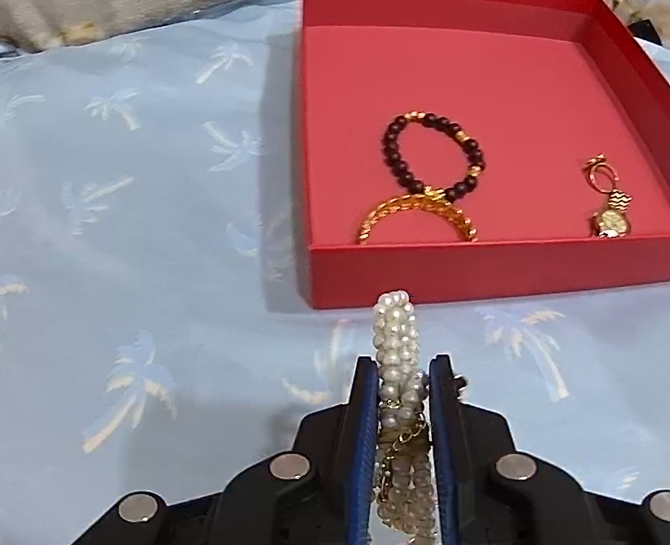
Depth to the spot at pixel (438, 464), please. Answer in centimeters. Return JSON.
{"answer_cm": 8.4}

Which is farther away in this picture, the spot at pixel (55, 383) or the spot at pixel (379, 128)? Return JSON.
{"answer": "spot at pixel (379, 128)"}

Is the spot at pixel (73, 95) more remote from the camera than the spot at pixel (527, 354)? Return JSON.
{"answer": true}

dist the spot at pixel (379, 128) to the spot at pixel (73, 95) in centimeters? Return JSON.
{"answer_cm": 22.5}

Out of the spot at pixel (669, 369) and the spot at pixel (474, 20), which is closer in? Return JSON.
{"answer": "spot at pixel (669, 369)"}

